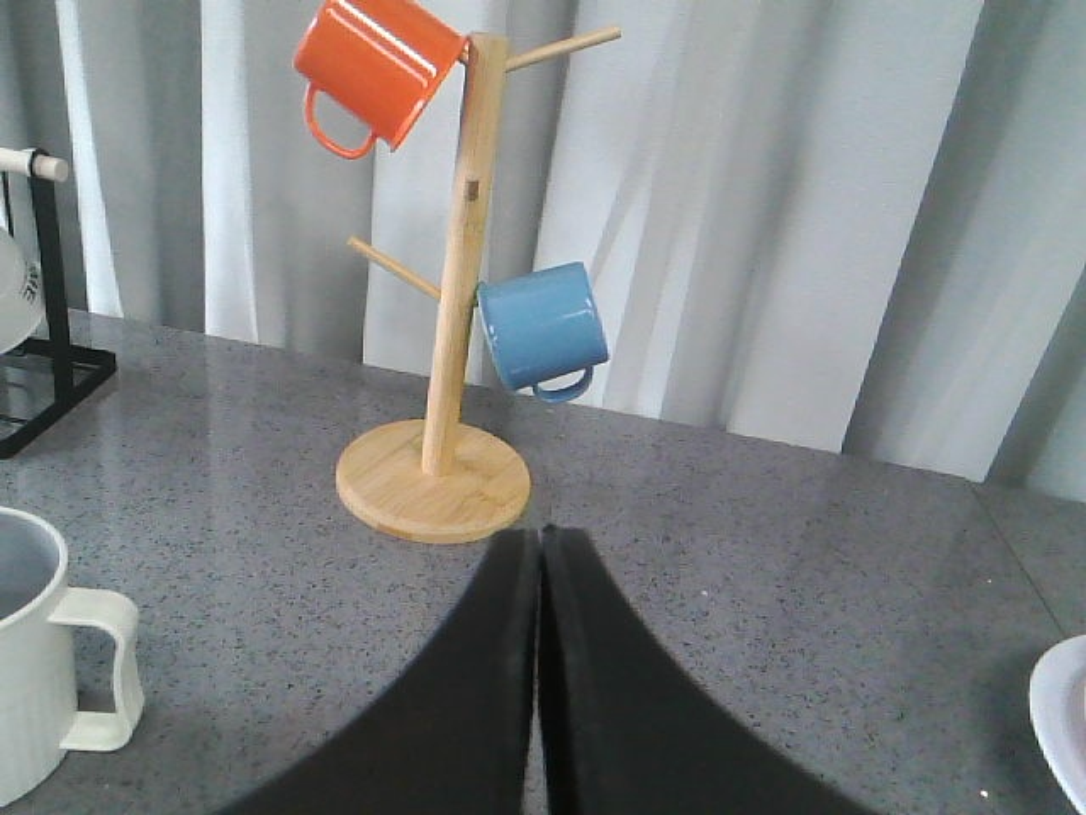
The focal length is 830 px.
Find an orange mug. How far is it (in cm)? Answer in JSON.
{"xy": [379, 55], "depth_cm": 43.0}
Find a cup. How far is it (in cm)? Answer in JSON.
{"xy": [540, 318], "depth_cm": 49.0}
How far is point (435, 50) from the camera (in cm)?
43.2
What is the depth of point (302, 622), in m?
0.444
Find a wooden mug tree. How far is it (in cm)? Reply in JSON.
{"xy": [431, 479], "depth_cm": 55.5}
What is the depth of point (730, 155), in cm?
60.6
